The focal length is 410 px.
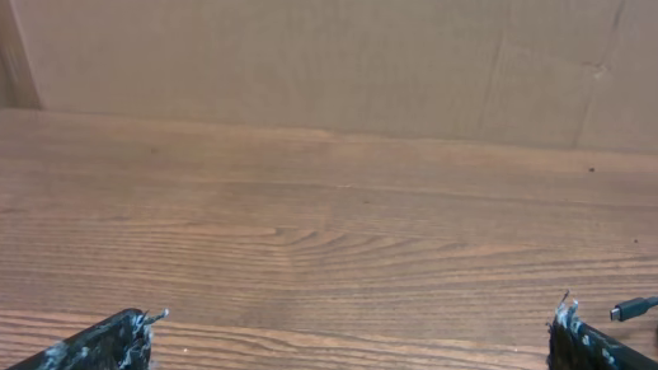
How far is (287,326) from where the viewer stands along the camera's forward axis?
1.002ft

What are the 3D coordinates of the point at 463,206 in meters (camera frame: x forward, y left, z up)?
(0.448, -0.148, -0.024)

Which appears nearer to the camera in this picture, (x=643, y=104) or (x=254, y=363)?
(x=254, y=363)

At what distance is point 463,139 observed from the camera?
23.99 inches

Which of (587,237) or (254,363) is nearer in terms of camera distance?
(254,363)

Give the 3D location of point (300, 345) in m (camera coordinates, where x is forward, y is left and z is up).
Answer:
(0.291, 0.020, -0.113)

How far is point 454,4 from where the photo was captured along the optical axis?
0.526m

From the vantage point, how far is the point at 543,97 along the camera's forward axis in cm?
56.9

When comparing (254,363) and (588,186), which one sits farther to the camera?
(588,186)

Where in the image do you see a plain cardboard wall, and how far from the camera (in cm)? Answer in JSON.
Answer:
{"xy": [329, 36], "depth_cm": 56.2}

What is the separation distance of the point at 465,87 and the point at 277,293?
0.404 meters

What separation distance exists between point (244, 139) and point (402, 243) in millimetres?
299

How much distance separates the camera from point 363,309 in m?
0.320

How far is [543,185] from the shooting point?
49.5 centimetres

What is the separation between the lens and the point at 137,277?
1.145ft

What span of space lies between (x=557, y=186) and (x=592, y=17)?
230 mm

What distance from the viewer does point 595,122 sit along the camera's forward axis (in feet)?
1.895

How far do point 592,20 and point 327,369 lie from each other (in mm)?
541
